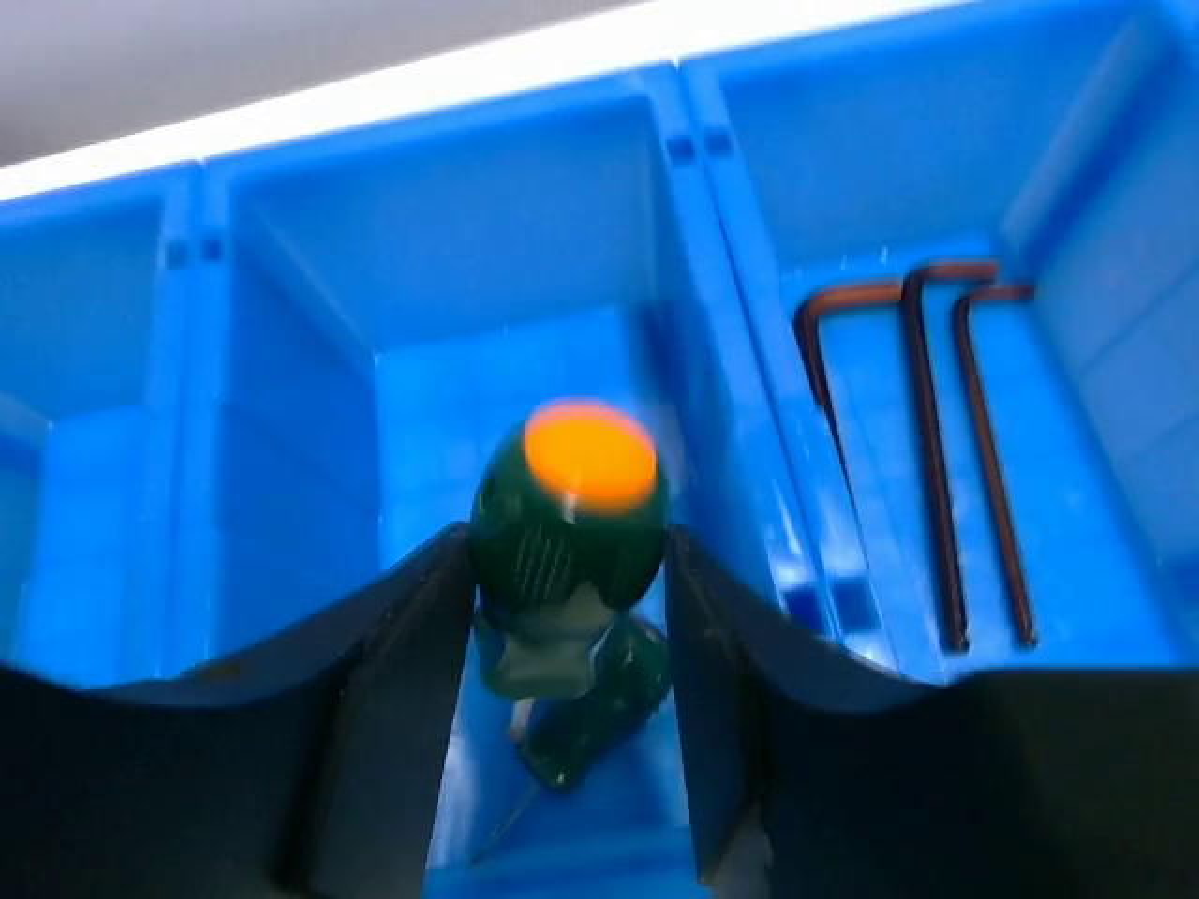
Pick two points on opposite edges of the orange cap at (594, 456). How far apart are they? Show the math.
True size ≈ 2.5 cm
Edges: (525, 456), (656, 456)
Size in pixels = 656 − 525 = 131 px
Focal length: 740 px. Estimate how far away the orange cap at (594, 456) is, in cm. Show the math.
Depth = focal length × true size ÷ size in pixels = 740 × 2.5 ÷ 131 = 14.1 cm
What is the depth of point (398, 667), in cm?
9.4
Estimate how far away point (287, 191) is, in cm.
23.4
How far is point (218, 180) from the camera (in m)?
0.226
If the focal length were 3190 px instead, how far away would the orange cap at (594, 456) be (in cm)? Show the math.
Depth = focal length × true size ÷ size in pixels = 3190 × 2.5 ÷ 131 = 60.9 cm
